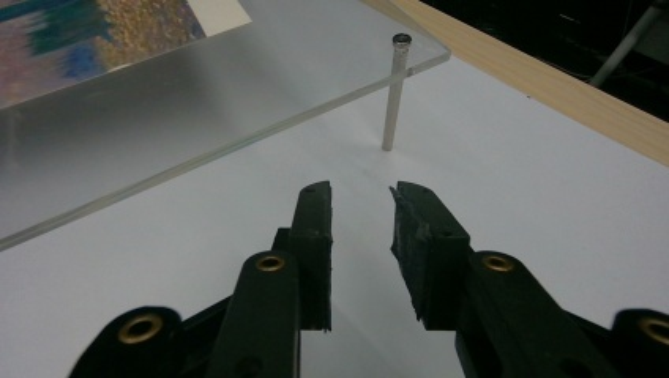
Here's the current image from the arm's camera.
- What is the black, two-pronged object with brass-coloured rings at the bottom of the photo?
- A robot gripper
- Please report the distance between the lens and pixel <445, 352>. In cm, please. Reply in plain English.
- Roughly 12.8 cm from the viewpoint.
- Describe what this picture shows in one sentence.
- An open black two-fingered gripper points toward a white surface where a clear panel stands on a thin post, with part of a colourful picture visible at the upper left.
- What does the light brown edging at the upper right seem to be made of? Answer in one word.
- Wood
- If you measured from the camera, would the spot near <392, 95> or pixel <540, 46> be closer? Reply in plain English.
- the spot near <392, 95>
